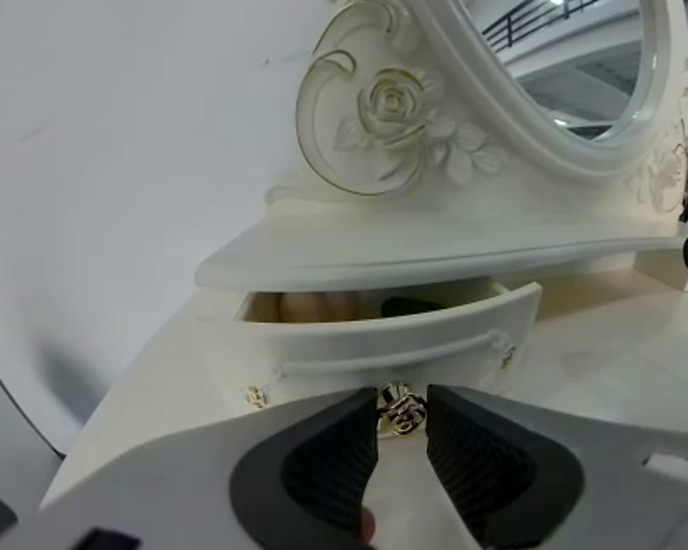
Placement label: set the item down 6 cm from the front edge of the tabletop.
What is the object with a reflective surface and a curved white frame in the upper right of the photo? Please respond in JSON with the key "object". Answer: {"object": "mirror"}
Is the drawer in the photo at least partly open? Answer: Yes, it is partly open.
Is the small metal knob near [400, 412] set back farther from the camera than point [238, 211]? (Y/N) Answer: N.
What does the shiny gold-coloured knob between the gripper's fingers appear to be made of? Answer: The knob appears to be made of polished metal.
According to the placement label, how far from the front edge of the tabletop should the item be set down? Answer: 6 cm
